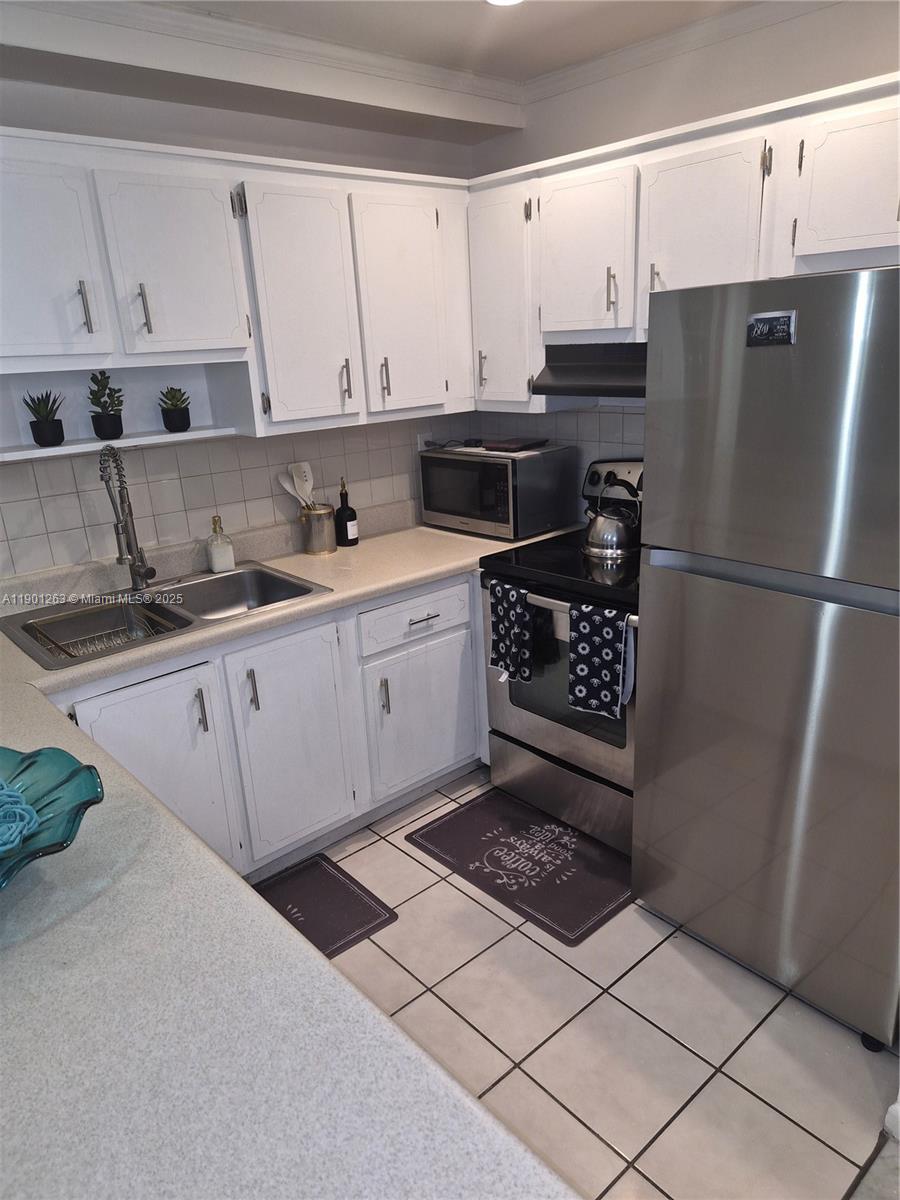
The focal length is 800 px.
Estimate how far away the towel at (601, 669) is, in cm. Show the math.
Edges: (602, 608), (600, 716)
Actual span ≈ 33.4 cm
Span in pixels = √((602 - 600)² + (716 - 608)²) = 108 px
Distance from the camera = focal length · actual span / span in pixels = 800 · 33.4 / 108 = 247.4 cm
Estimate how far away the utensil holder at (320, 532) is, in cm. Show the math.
Edges: (317, 504), (317, 555)
Actual span ≈ 19.8 cm
Span in pixels = 555 - 504 = 51 px
Distance from the camera = focal length · actual span / span in pixels = 800 · 19.8 / 51 = 310.6 cm
